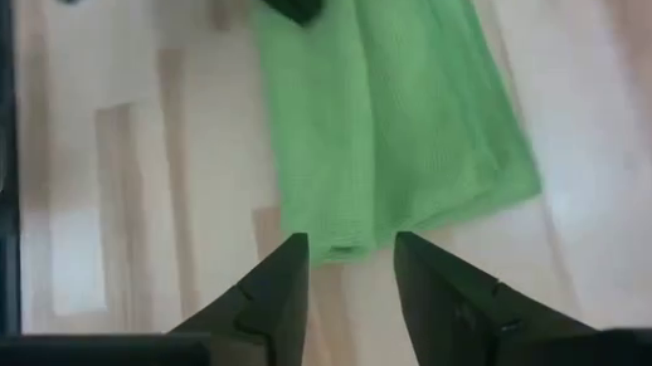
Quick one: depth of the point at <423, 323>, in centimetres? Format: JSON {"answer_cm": 8.8}
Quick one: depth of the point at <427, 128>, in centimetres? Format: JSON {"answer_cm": 18.3}
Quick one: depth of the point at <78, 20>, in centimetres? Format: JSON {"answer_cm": 23.9}
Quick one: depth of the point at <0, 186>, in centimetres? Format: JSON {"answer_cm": 21.0}
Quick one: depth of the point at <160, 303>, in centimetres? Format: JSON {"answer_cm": 20.1}
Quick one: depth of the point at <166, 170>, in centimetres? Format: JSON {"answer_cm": 21.2}
